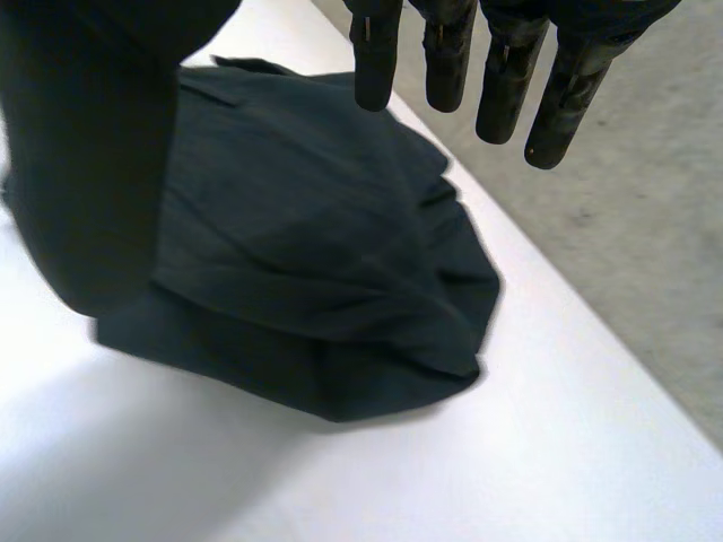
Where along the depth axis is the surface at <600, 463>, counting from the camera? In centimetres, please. 44.2 centimeters.
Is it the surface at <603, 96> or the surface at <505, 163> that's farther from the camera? The surface at <505, 163>.
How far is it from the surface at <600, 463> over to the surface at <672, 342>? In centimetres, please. 22.5 centimeters.
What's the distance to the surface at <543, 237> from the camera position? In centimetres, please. 63.4 centimeters.
